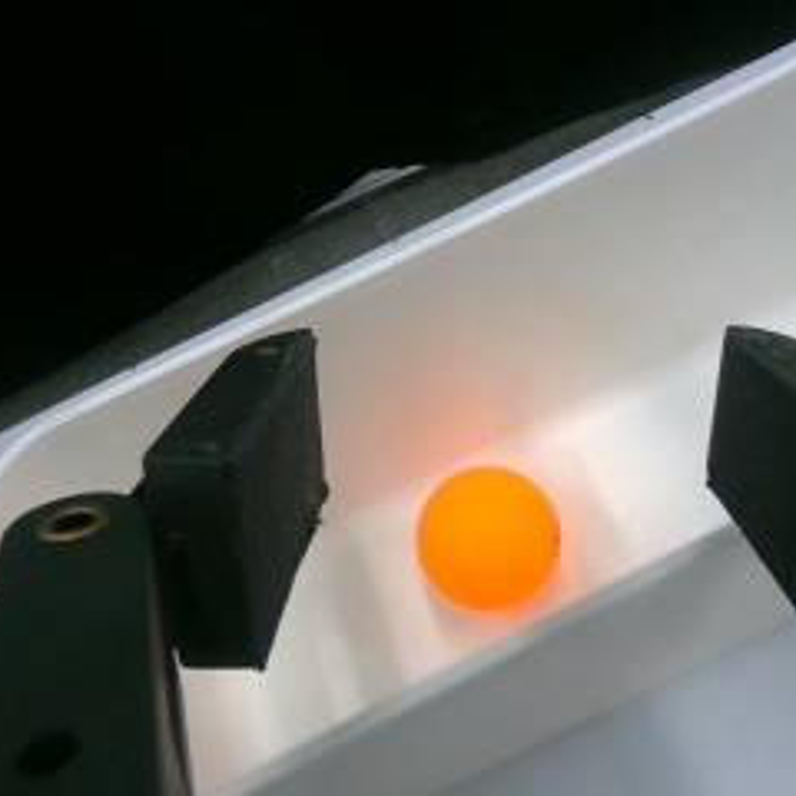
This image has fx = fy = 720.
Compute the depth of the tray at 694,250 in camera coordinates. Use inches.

8.1 in.

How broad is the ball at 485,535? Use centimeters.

4.2 cm.

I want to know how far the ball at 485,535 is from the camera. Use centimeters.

20.4 cm.

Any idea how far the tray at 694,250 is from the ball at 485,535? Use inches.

4.0 in.

